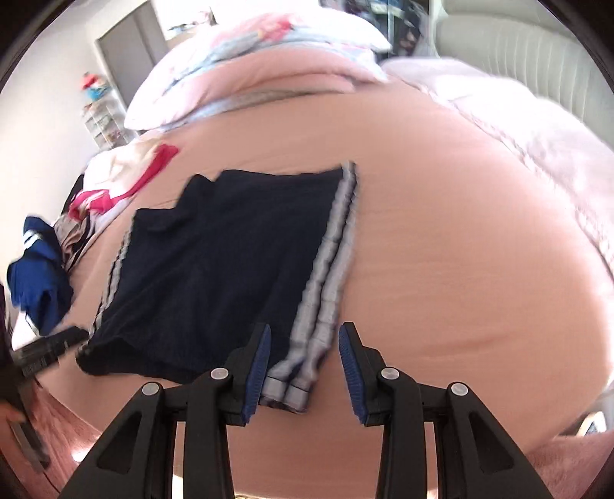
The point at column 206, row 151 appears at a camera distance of 42.2 centimetres.
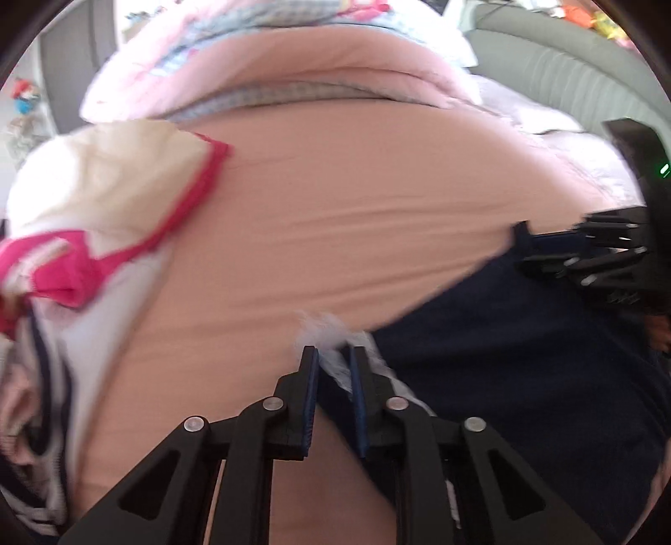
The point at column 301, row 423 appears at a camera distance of 7.0 centimetres.
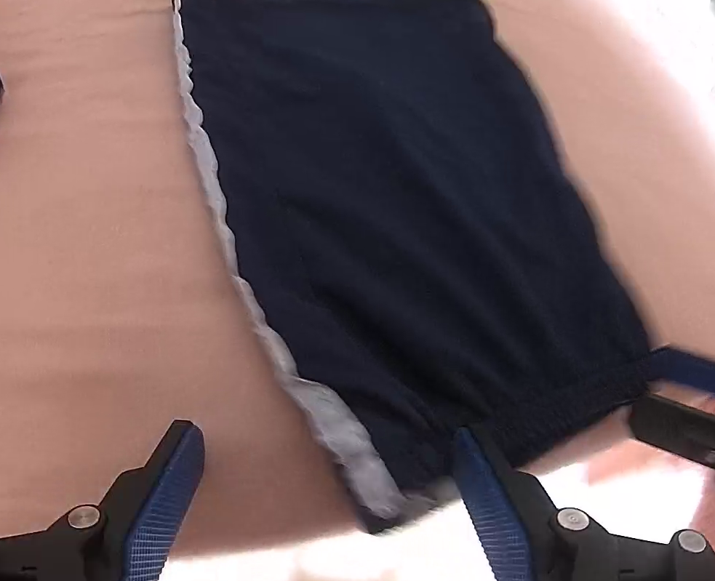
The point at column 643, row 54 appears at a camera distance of 42.0 centimetres.
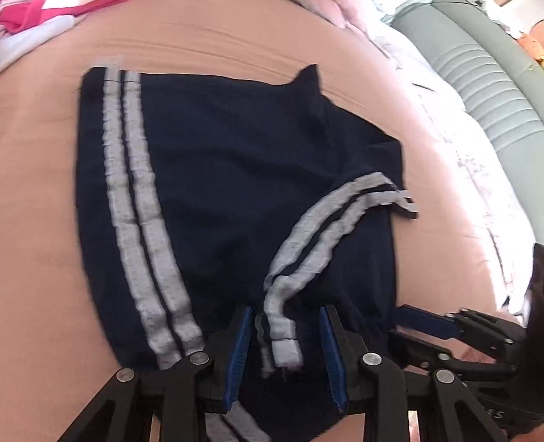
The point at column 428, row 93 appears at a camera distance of 50.3 centimetres.
